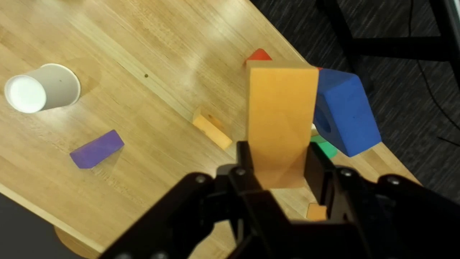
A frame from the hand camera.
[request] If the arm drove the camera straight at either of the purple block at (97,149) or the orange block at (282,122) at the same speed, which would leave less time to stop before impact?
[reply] the orange block
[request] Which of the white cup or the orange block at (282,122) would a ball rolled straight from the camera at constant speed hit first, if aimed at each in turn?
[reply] the orange block
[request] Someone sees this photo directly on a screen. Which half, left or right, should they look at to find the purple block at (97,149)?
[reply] left
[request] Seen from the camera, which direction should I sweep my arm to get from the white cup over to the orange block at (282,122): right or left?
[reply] right
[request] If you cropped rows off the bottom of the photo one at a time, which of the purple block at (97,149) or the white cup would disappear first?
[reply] the purple block
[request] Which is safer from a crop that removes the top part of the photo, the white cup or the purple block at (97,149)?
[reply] the purple block
